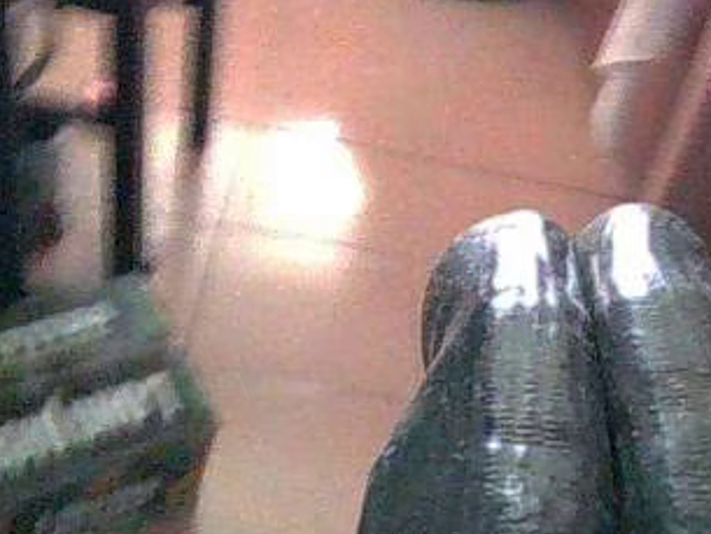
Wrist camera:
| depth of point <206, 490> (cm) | 95.0 |
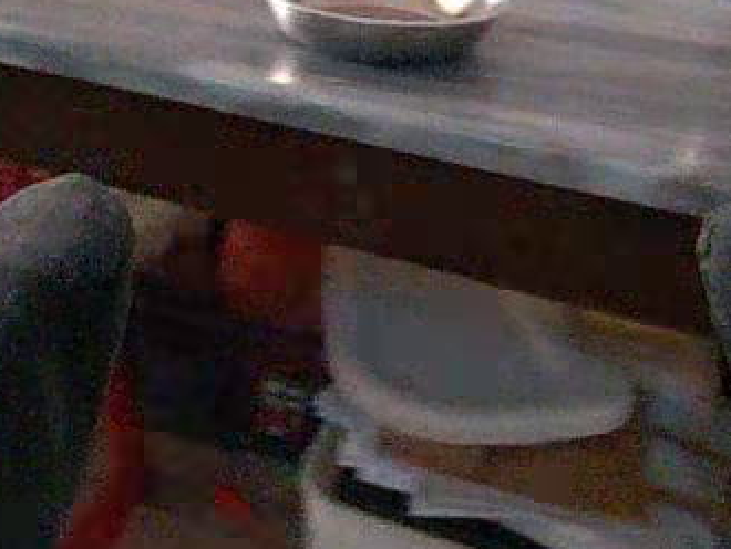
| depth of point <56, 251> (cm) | 7.9 |
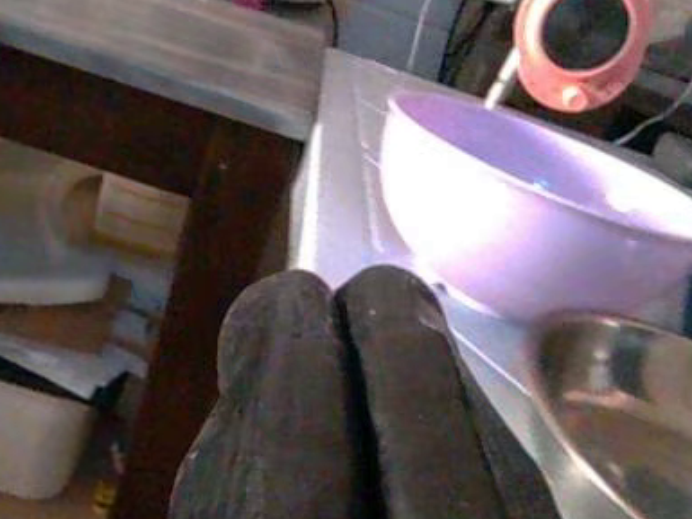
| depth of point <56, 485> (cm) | 93.4 |
